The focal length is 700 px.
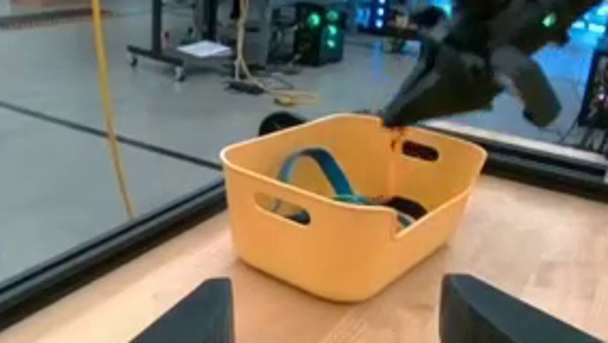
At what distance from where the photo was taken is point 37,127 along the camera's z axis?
3.353m

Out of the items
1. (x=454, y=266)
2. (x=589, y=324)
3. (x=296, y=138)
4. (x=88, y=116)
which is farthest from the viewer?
(x=88, y=116)

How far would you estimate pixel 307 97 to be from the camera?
13.826 ft

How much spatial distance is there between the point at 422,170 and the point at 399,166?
23 mm

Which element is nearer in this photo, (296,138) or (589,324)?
(589,324)

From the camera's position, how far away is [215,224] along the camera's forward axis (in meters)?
0.560

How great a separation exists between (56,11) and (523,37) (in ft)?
20.435

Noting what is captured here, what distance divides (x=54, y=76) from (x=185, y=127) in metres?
1.274

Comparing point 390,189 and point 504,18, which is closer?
point 504,18

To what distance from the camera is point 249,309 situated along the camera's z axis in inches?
17.61

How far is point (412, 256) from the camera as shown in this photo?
0.503 metres

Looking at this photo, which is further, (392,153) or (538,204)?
(538,204)

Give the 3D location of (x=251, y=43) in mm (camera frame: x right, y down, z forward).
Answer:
(-371, -891, 4859)

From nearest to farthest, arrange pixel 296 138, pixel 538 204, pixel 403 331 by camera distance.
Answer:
pixel 403 331
pixel 296 138
pixel 538 204

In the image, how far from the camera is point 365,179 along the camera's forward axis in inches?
24.56

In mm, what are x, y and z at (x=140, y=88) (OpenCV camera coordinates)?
(-999, -501, 4187)

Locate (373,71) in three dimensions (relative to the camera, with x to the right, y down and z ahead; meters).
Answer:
(0.497, -0.715, 5.037)

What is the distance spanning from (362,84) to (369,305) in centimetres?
424.6

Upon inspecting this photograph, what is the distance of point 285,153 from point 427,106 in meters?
0.118

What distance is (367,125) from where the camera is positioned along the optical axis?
0.621m

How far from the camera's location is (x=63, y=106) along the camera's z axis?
146.88 inches

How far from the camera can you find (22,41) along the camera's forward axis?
5.127 meters

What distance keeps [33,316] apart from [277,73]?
4399 mm
